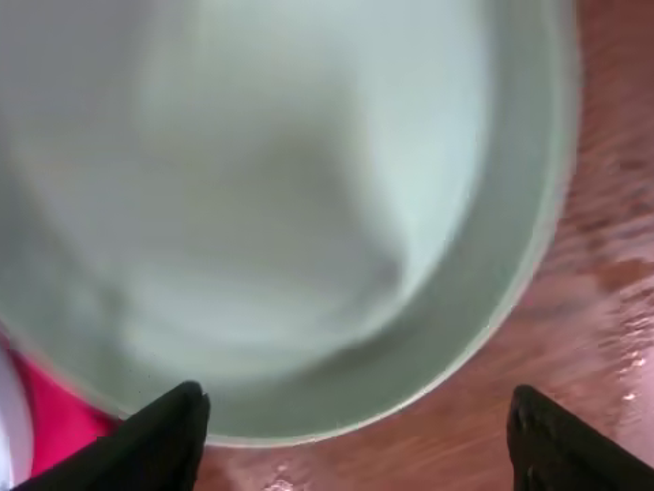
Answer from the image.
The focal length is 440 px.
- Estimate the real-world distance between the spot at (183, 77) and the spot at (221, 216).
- roughly 44 mm
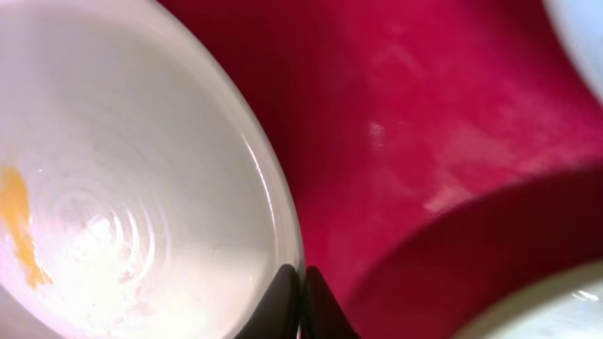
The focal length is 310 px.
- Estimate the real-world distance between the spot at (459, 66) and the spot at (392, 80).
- roughly 18 mm
